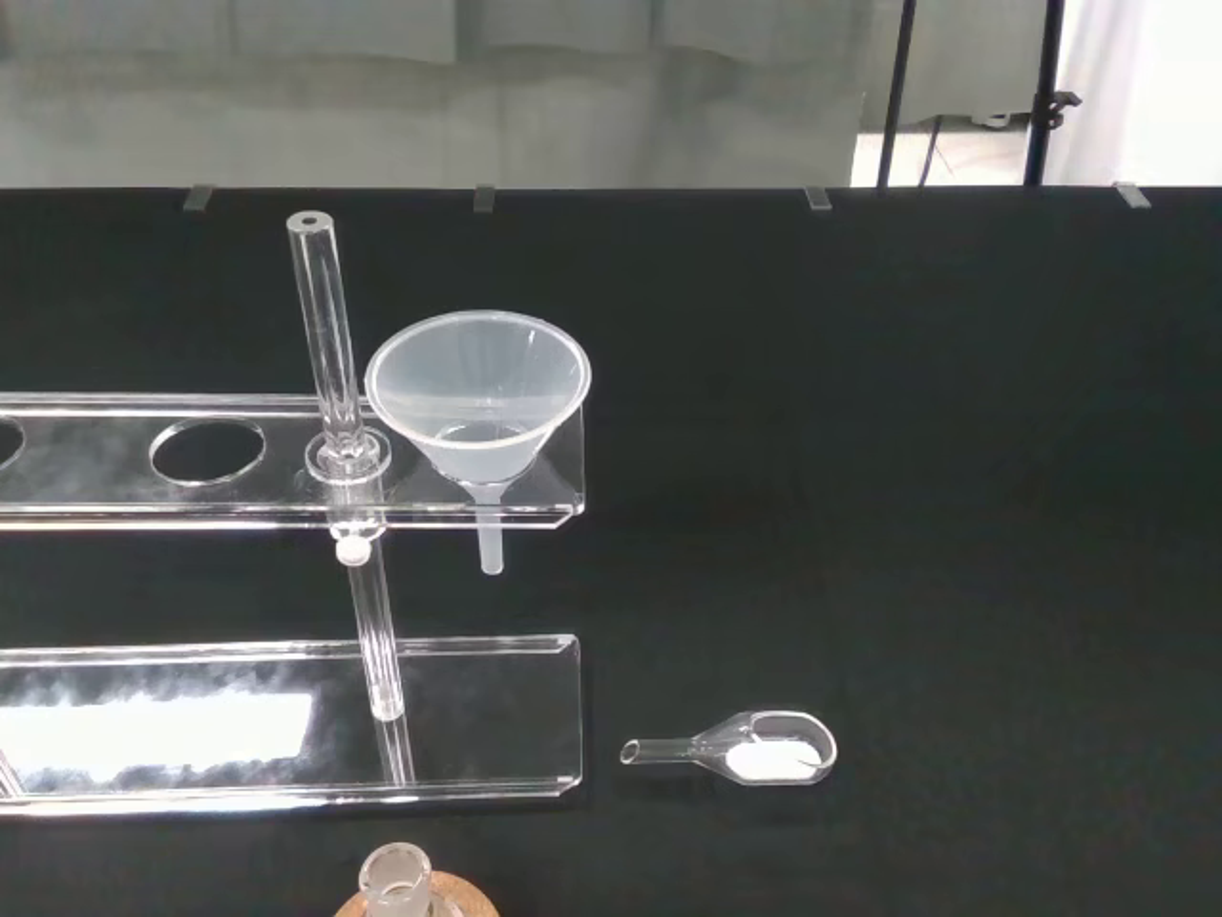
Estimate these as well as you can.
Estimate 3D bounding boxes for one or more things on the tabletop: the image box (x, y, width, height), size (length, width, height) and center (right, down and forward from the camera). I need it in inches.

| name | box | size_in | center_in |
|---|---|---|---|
| glass weighing scoop | [621, 711, 215, 74] | [4.1, 1.1, 0.6] | [2.3, 5.7, 22.8] |

